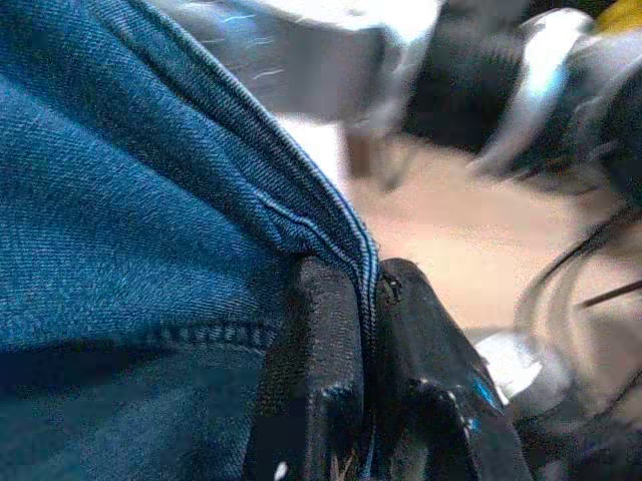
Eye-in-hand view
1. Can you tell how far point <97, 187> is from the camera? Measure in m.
0.086
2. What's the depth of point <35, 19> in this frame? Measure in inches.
3.0
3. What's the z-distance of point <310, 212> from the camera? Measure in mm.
91
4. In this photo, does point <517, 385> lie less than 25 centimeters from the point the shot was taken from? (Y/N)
N
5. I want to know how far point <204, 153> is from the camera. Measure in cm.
8.7
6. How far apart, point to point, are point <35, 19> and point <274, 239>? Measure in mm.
64
